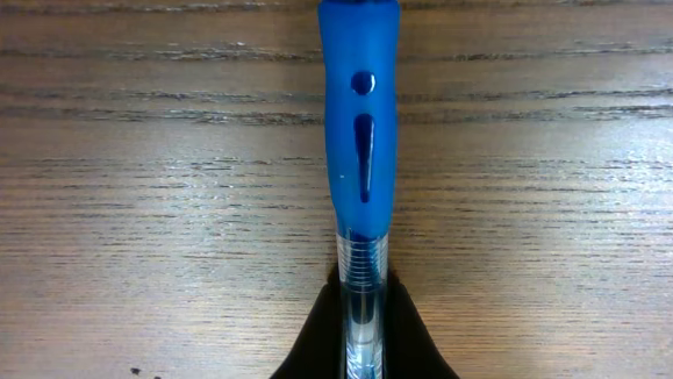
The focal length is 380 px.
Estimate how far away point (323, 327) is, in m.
0.07
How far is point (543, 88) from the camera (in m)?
0.06
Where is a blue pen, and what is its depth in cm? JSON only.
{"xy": [358, 8], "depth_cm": 5.4}
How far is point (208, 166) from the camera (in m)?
0.07
